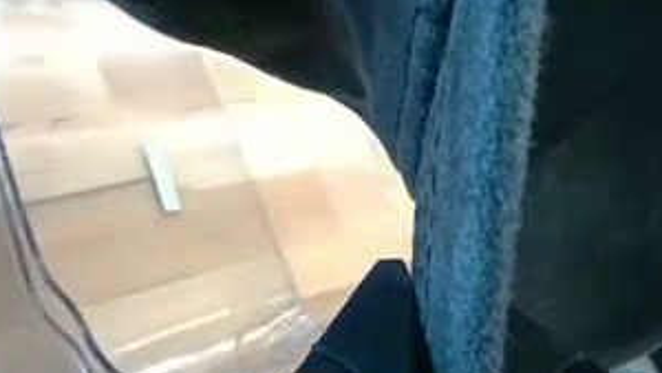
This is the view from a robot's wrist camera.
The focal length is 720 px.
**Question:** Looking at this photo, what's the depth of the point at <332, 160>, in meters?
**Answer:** 0.462 meters

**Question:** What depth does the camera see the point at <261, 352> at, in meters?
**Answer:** 0.366 meters

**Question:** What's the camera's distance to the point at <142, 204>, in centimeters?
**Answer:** 37.1 centimeters

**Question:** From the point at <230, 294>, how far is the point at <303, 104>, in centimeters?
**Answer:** 15.0 centimeters

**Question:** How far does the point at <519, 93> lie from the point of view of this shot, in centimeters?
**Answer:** 6.7 centimeters

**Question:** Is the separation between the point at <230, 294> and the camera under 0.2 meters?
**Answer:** No

